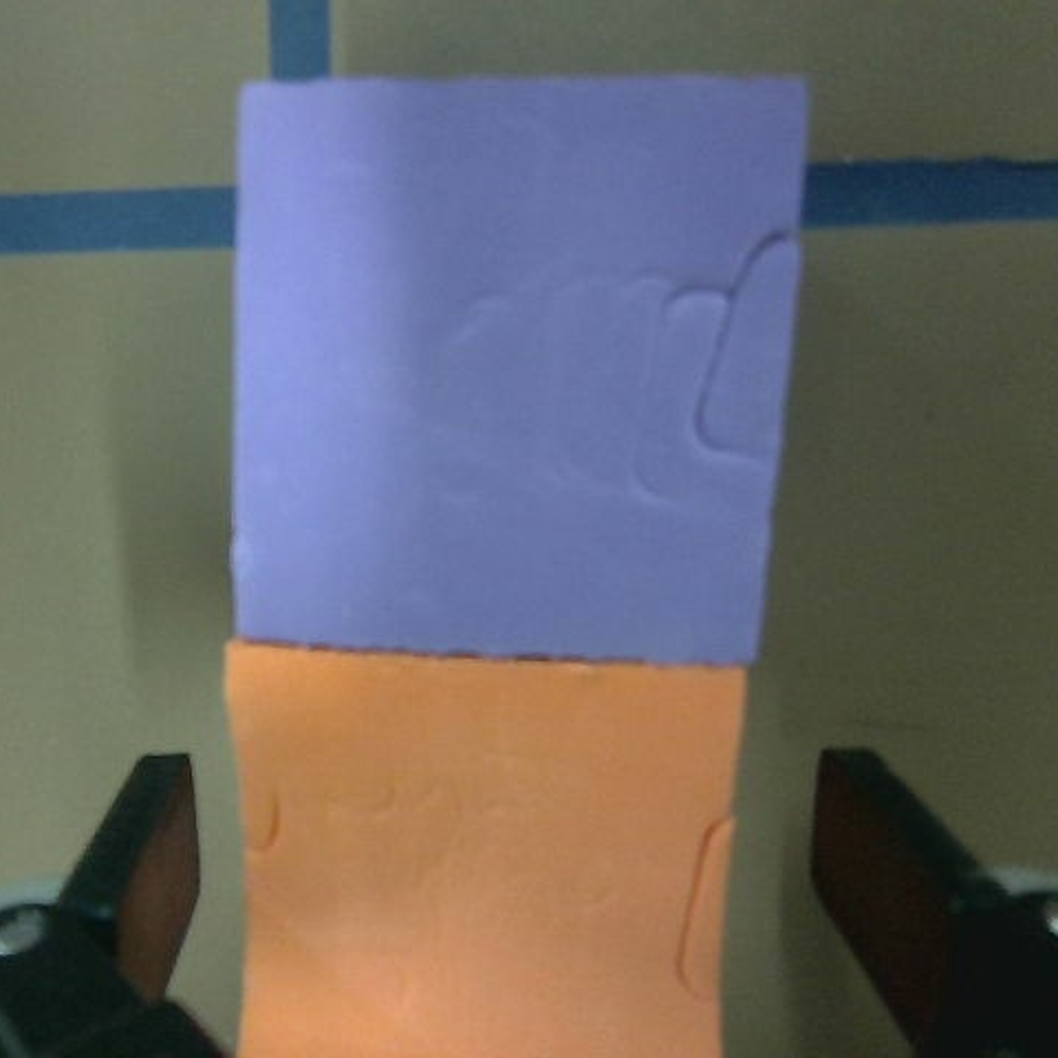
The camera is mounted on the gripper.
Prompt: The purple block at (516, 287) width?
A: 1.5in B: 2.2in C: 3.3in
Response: B

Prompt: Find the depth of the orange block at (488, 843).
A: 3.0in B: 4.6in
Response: B

